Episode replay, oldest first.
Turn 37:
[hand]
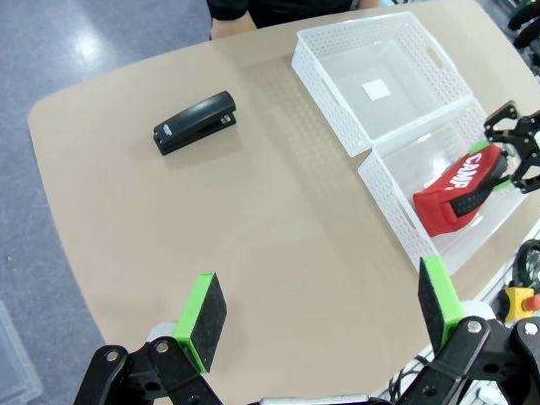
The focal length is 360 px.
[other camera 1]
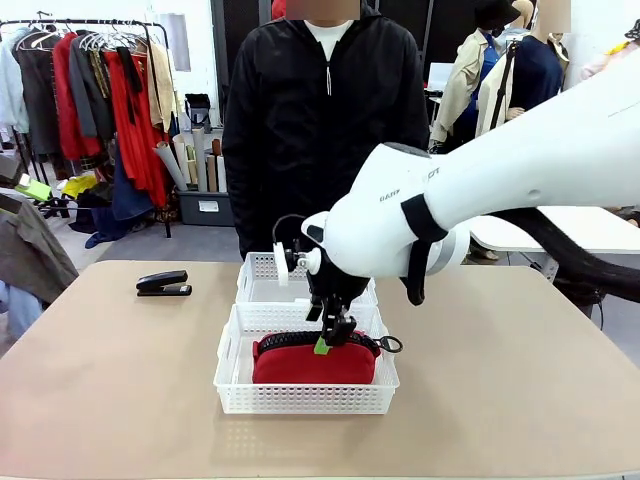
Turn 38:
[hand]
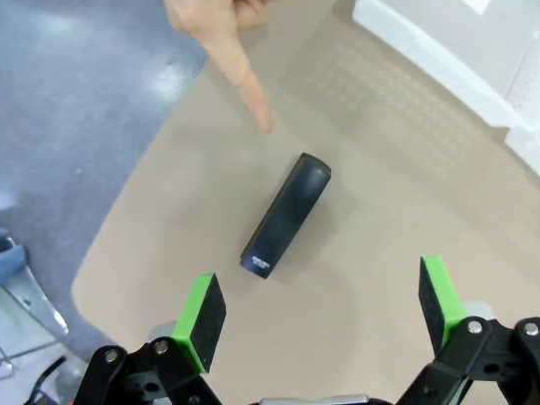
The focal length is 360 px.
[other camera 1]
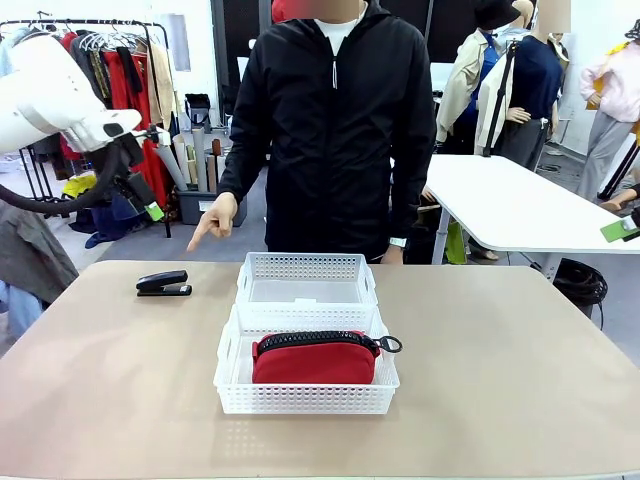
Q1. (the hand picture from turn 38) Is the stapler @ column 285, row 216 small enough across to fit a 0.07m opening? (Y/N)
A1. Y

